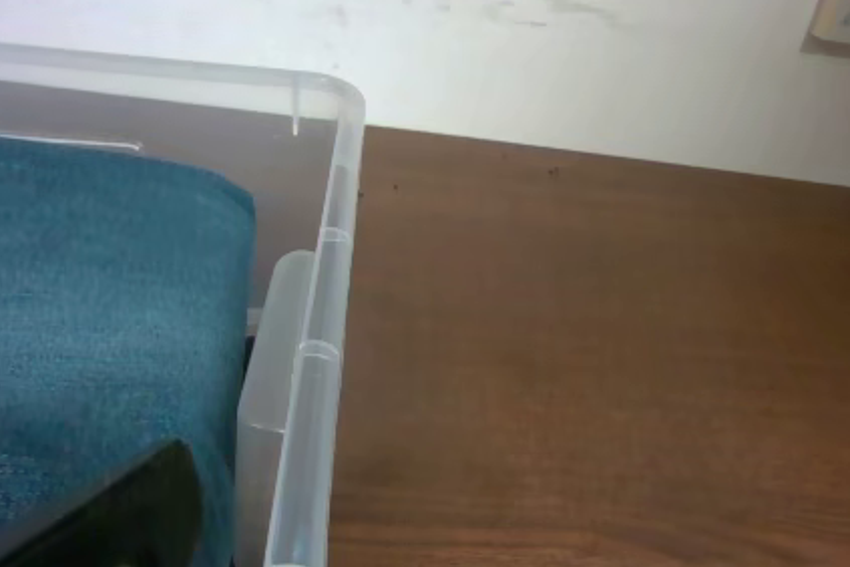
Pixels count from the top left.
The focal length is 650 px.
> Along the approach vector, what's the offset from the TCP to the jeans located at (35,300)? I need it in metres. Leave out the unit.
0.100
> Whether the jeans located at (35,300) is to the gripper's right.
No
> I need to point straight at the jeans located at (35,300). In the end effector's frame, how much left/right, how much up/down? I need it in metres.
0.147 to the left / 0.030 down
